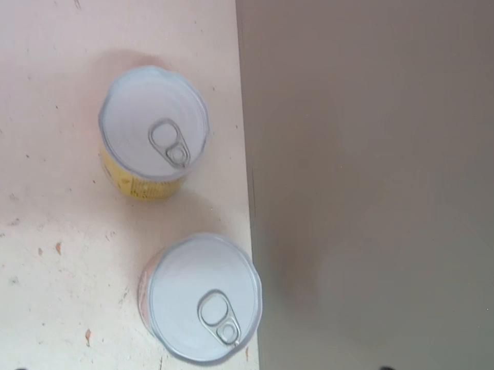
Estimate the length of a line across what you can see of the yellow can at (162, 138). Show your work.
True size ~ 7.0 cm
Opposite edges: (99, 116), (202, 152)
Apparent size = sqrt((202 - 99)**2 + (152 - 116)**2) = 109 px
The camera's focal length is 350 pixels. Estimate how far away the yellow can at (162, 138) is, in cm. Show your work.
Depth = focal length * true size / apparent size = 350 * 7.0 / 109 = 22.5 cm
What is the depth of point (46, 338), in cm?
24.1
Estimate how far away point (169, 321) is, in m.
0.21
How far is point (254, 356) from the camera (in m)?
0.28
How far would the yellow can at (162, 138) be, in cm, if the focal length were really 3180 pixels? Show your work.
Depth = focal length * true size / apparent size = 3180 * 7.0 / 109 = 204.2 cm
